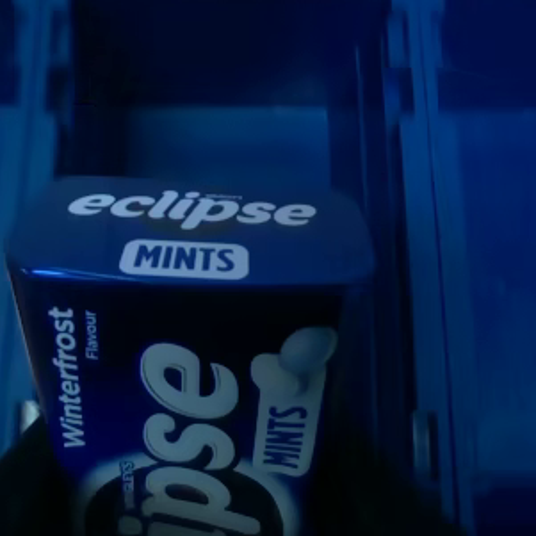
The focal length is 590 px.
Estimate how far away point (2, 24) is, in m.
0.176
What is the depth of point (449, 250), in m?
0.138
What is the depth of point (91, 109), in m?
0.176
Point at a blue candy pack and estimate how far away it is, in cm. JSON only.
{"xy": [184, 282], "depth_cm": 5.7}
